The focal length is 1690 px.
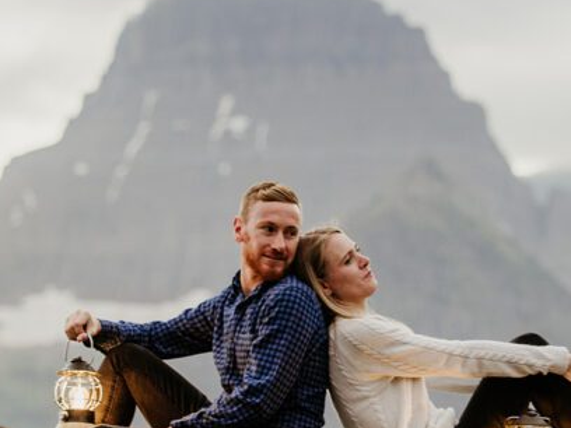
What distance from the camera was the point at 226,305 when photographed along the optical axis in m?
11.0

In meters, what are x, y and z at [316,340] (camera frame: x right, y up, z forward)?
(0.19, -0.78, 10.41)

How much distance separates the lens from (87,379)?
443 inches

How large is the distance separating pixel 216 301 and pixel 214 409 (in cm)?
157

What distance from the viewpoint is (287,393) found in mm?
10280

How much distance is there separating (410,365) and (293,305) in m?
0.82

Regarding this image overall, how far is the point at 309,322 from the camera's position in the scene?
1028cm

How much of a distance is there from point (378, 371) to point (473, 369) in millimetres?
690

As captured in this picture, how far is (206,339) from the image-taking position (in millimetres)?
11892

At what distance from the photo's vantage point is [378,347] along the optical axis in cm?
1036

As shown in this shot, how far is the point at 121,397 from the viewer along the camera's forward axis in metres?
11.5

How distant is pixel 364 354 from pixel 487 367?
0.81 m

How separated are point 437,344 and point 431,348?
0.10m

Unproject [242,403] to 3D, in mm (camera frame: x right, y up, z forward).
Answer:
(-252, -1121, 10017)

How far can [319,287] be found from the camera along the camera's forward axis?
10645mm

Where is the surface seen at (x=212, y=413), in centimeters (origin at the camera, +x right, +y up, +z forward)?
(-43, -118, 1003)

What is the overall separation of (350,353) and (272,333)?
0.65 meters

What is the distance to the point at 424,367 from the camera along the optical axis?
1032 cm
